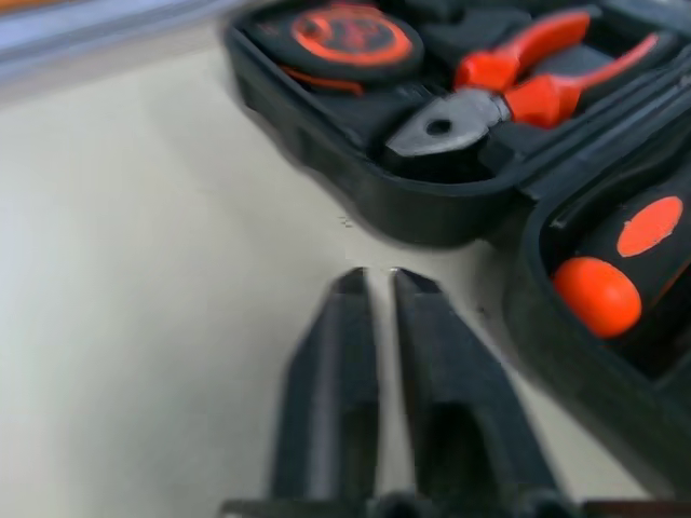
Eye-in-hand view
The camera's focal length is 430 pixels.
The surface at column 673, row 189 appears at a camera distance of 0.120 m.
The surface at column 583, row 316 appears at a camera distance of 0.102 m.
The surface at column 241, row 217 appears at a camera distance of 0.148 m.
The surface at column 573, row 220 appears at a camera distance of 0.116 m.
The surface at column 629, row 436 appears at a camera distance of 0.092 m.
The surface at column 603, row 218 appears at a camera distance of 0.121 m.
